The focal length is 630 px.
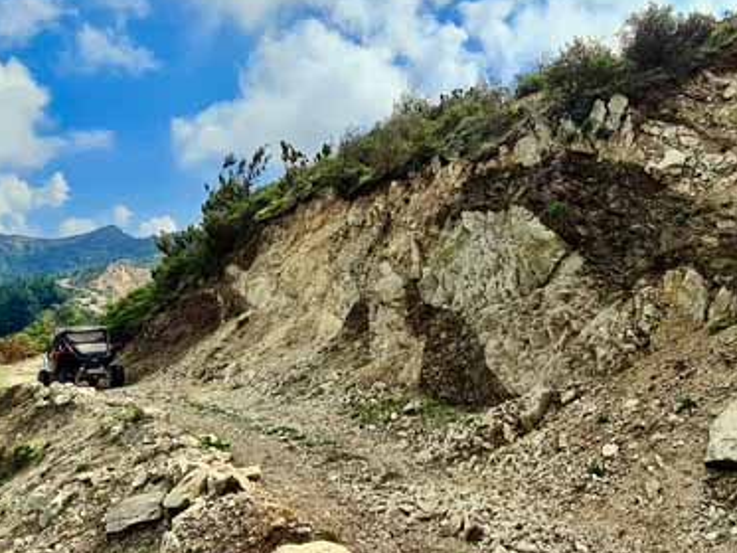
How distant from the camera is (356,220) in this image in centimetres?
2304

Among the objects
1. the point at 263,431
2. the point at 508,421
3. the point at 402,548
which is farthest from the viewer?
the point at 263,431

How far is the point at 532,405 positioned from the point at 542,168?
7207 mm

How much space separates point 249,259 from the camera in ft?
91.2

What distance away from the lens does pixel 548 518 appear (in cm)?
952

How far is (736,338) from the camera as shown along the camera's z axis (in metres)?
11.2

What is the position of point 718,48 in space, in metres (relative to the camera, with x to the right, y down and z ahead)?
(9.60, -6.23, 16.87)

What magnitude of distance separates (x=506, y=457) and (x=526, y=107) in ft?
38.6

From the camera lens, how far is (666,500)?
9.05 m

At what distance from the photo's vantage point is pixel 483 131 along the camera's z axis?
19.9 meters

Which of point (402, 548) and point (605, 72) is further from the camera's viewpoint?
point (605, 72)

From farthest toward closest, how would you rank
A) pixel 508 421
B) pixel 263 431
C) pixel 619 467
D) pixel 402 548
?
pixel 263 431
pixel 508 421
pixel 619 467
pixel 402 548

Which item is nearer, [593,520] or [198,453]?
[593,520]

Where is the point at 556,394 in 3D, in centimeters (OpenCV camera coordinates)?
(388, 241, 1263)

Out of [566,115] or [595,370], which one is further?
[566,115]

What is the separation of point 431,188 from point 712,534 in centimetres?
1385

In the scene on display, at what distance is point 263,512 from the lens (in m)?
8.18

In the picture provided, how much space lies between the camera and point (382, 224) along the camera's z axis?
21.7 m

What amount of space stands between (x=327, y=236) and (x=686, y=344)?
14720 millimetres

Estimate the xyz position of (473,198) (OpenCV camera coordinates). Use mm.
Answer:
(3105, -2262, 18150)

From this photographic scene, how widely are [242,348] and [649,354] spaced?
1532 cm

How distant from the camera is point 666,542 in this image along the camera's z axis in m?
8.37

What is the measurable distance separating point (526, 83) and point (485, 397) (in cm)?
1199
